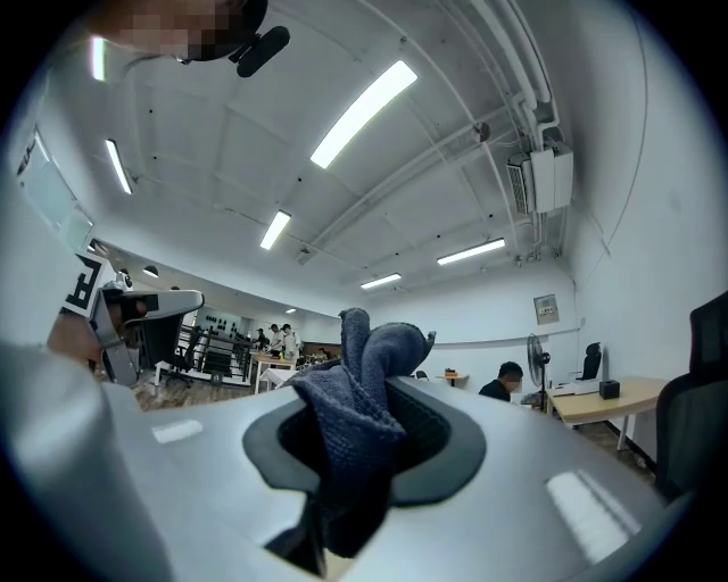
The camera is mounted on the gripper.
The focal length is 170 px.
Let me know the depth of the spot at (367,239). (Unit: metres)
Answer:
3.552 m
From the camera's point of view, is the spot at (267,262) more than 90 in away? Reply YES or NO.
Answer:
YES
